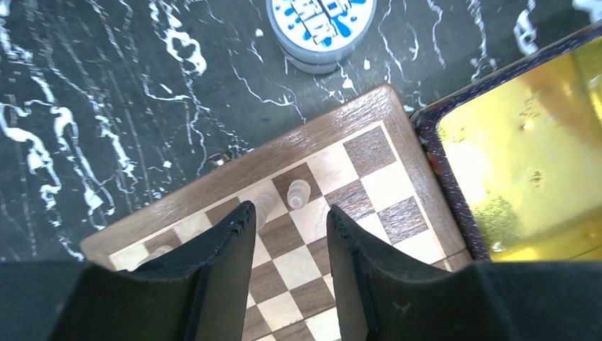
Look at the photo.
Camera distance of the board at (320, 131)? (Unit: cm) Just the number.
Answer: 23.4
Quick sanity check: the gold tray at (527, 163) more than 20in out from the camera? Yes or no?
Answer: no
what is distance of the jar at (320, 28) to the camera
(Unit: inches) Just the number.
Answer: 7.1
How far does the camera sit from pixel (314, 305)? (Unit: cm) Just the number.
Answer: 25.4
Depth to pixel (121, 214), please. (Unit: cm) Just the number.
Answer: 27.7
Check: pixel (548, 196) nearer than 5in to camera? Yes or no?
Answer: no
